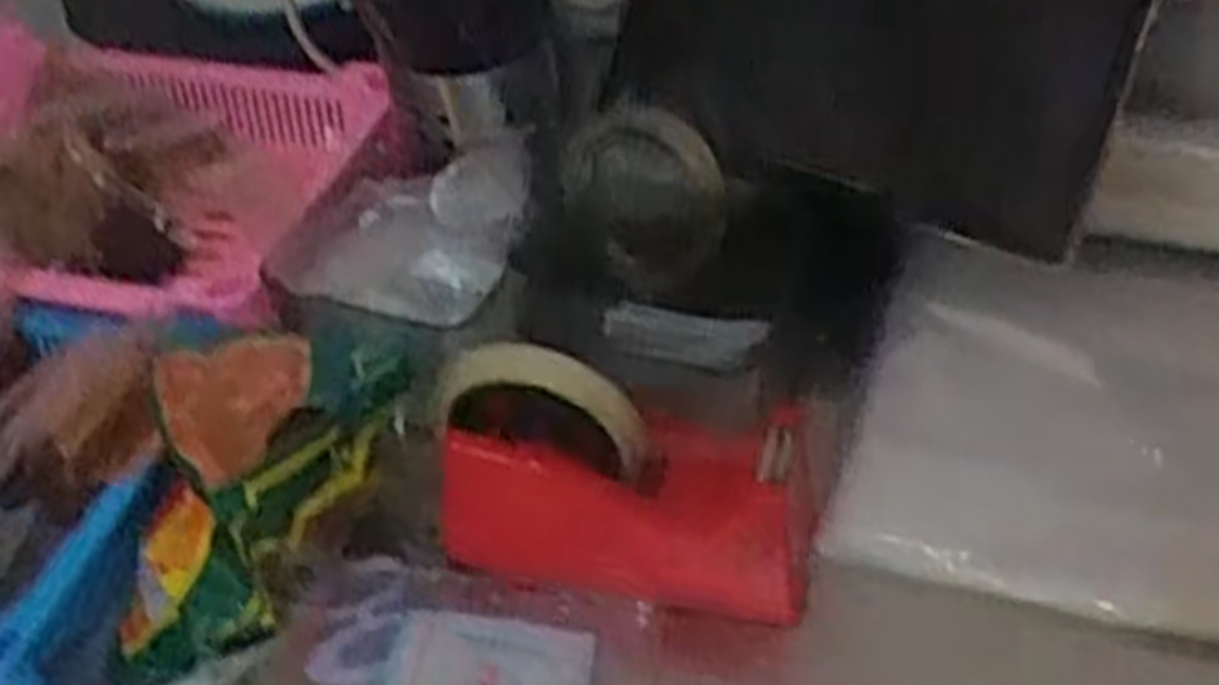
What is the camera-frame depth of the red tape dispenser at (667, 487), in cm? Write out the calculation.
Edges: (440, 446), (817, 513)
Physical size across the view ~ 15.5 cm
Size in the image = sqrt((817 - 440)**2 + (513 - 446)**2) = 383 px
Focal length ~ 1390 px
Distance from the camera = focal length * physical size / size in the image = 1390 * 15.5 / 383 = 56.3 cm
